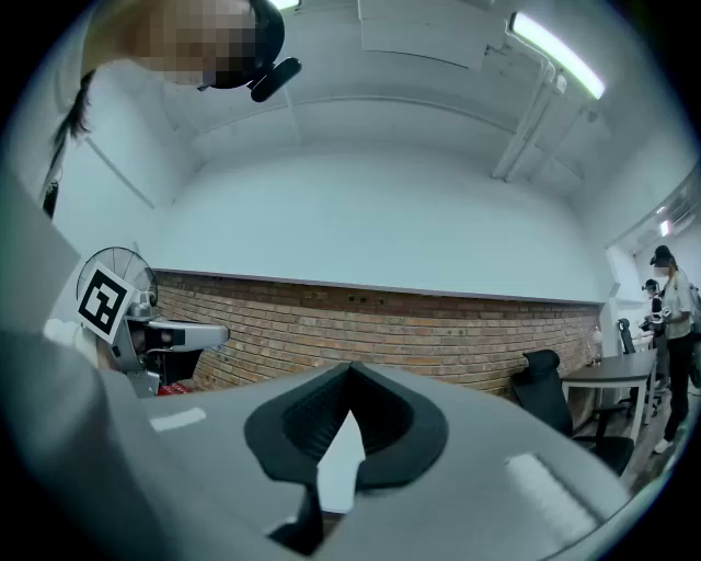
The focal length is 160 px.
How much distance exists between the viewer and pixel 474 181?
4.241ft

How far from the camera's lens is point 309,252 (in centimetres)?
105.2

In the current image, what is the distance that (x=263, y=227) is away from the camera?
1.154m

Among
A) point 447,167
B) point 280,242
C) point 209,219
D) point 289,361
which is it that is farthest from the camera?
point 447,167

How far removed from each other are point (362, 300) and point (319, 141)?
1.895m

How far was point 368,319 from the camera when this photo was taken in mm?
1020

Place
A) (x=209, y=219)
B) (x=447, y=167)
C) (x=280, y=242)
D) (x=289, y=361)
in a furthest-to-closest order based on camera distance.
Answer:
1. (x=447, y=167)
2. (x=209, y=219)
3. (x=280, y=242)
4. (x=289, y=361)

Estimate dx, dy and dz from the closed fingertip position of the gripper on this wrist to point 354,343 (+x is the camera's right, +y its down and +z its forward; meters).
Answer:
(0.031, 0.332, 0.863)

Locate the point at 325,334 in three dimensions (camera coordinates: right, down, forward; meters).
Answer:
(-0.153, 0.339, 0.996)

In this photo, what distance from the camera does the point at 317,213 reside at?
1.172 m

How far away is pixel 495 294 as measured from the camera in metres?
0.891

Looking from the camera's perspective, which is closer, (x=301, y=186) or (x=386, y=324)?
(x=386, y=324)

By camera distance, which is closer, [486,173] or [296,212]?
[296,212]

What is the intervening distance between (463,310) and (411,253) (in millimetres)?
545

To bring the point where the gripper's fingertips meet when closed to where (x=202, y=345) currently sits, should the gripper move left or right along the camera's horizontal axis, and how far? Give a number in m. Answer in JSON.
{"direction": "left", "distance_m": 0.174}

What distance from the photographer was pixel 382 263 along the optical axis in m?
1.002

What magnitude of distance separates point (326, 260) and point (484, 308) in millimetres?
1162

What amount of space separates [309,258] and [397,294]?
618 mm

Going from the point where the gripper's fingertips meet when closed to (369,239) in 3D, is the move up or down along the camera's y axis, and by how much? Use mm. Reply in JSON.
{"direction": "up", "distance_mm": 322}

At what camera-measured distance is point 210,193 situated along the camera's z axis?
1.408 m

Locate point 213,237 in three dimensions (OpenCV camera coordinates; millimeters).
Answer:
(-1182, -371, 1163)

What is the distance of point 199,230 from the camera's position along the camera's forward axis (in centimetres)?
121.3

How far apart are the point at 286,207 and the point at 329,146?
3.308ft

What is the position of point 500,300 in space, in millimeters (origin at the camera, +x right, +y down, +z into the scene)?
(1140, 157, 1006)

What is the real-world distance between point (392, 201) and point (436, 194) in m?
0.412

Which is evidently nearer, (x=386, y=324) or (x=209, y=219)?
(x=386, y=324)

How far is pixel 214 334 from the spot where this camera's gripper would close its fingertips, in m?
0.175
